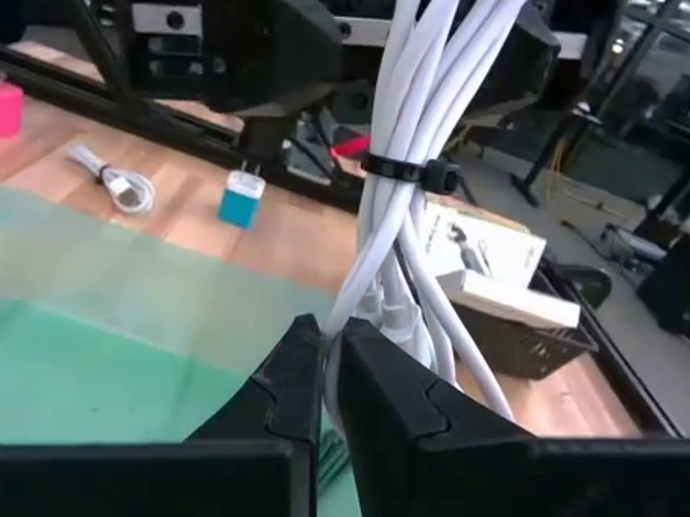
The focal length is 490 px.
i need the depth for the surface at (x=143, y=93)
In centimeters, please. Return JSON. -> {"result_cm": 19}
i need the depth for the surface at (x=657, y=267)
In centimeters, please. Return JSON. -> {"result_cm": 321}
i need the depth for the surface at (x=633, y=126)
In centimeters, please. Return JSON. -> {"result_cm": 425}
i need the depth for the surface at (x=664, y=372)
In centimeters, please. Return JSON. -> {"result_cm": 249}
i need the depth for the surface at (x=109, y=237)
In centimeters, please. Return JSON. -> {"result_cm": 35}
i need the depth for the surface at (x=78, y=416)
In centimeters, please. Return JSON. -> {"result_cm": 23}
